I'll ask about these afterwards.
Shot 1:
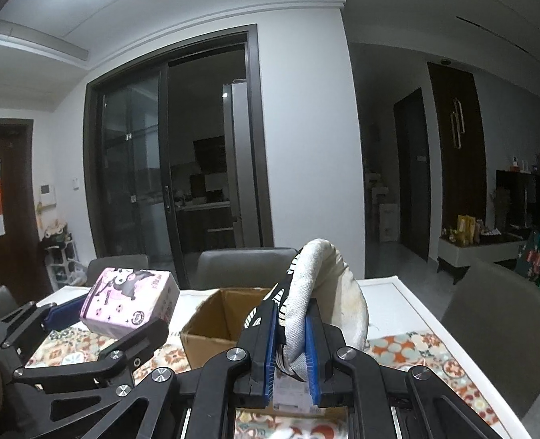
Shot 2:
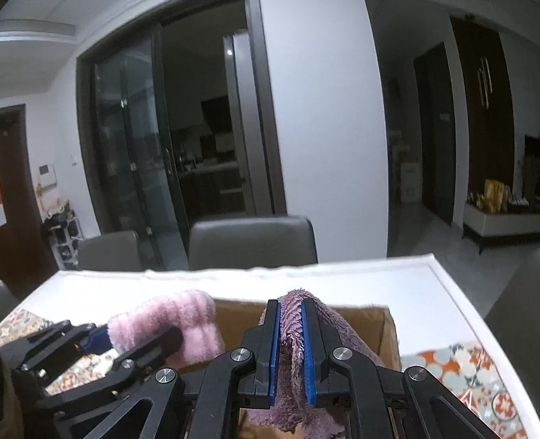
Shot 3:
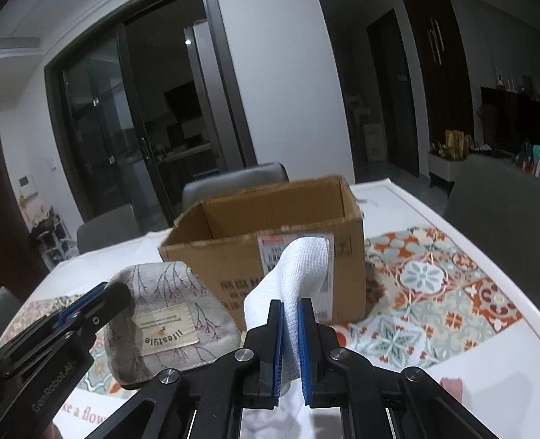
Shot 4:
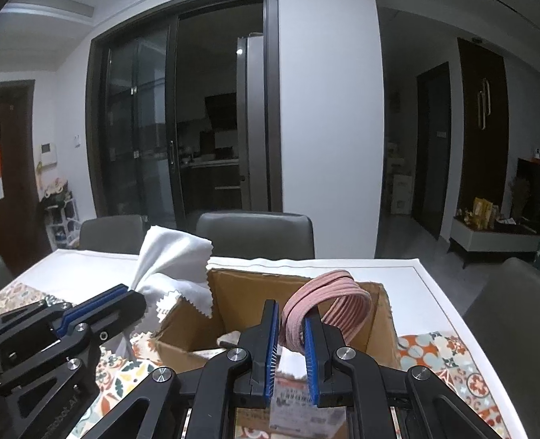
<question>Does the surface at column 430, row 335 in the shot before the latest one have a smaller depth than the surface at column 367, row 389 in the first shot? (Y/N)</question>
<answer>N.</answer>
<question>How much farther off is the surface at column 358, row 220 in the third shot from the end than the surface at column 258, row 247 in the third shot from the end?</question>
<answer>About 0.71 m.</answer>
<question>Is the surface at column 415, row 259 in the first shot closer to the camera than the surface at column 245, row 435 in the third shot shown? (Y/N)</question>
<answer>N.</answer>
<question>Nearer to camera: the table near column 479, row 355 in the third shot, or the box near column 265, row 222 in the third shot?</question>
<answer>The table.</answer>
